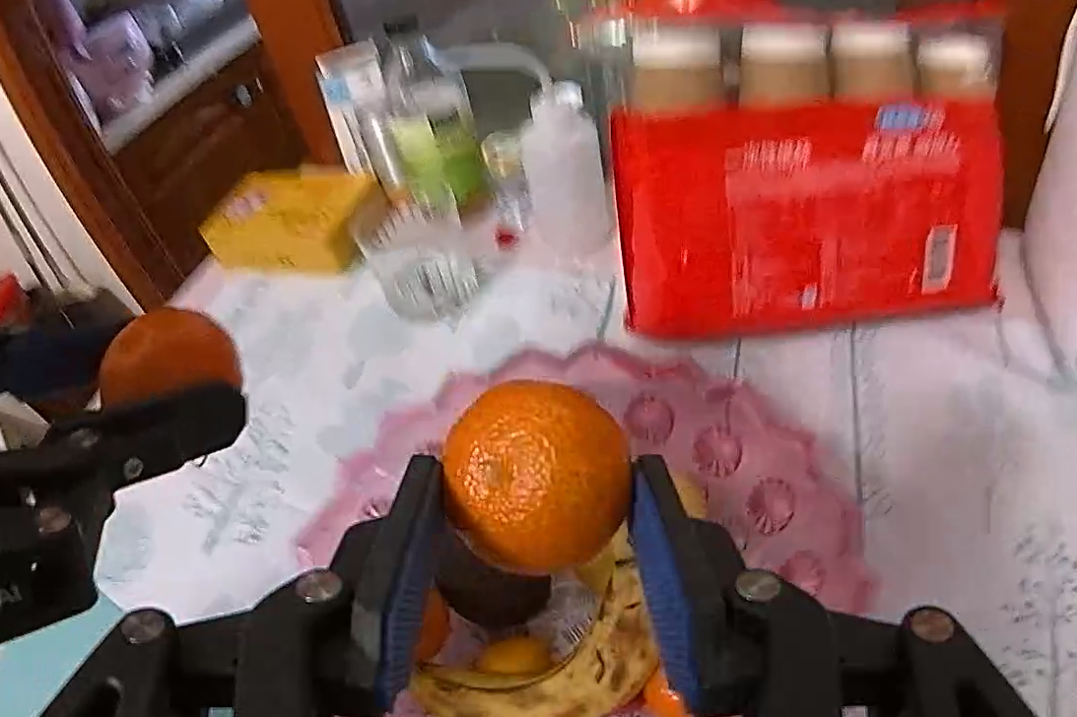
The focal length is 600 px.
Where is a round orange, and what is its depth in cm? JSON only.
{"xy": [535, 460], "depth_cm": 10.7}
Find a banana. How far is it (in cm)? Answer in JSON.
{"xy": [612, 664], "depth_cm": 21.7}
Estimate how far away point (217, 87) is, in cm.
129.8
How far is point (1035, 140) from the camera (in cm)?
35.9
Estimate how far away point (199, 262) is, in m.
1.336
